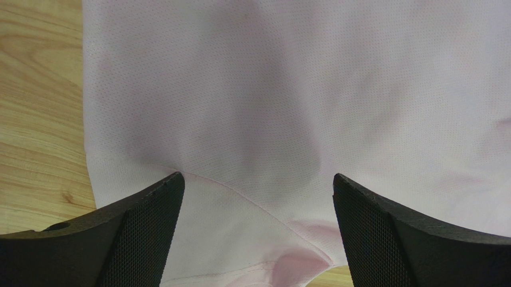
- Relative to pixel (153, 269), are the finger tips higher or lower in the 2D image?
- higher
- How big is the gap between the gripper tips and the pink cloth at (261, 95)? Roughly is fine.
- 5 cm
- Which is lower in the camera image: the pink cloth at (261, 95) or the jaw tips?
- the jaw tips
